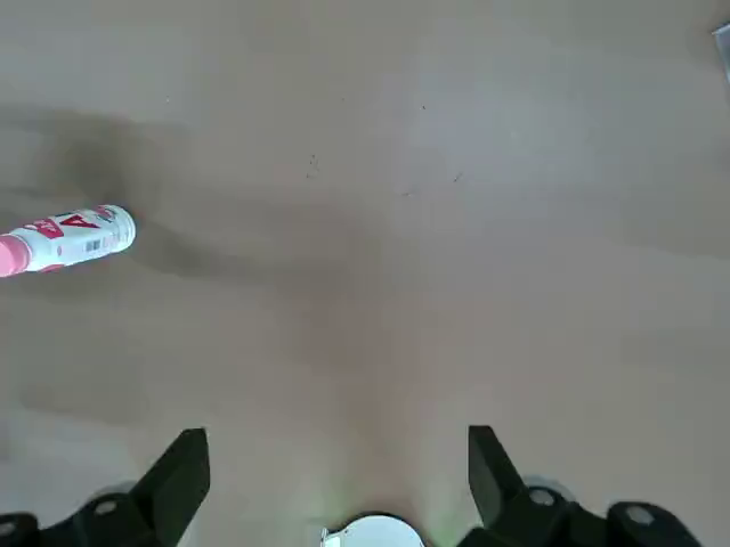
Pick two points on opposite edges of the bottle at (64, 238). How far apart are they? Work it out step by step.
Real span ≈ 6.1 cm
Endpoints: (58, 214), (71, 265)
Apparent span = sqrt((71 - 58)^2 + (265 - 214)^2) = 53 px
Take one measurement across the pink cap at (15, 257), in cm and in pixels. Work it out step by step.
Real span ≈ 3.7 cm
Endpoints: (15, 237), (15, 274)
Apparent span = 274 - 237 = 37 px
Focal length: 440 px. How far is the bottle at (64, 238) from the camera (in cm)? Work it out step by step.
Depth = focal length * real span / apparent span = 440 * 6.1 / 53 = 50.6 cm
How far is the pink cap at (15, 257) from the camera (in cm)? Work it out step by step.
Depth = focal length * real span / apparent span = 440 * 3.7 / 37 = 44.0 cm
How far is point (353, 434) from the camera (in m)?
0.690
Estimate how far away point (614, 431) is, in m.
0.665
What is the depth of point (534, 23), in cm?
53.3
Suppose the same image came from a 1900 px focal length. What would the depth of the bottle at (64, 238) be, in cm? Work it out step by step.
Depth = focal length * real span / apparent span = 1900 * 6.1 / 53 = 218.7 cm
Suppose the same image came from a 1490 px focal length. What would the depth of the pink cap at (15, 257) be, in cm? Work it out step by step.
Depth = focal length * real span / apparent span = 1490 * 3.7 / 37 = 149.0 cm
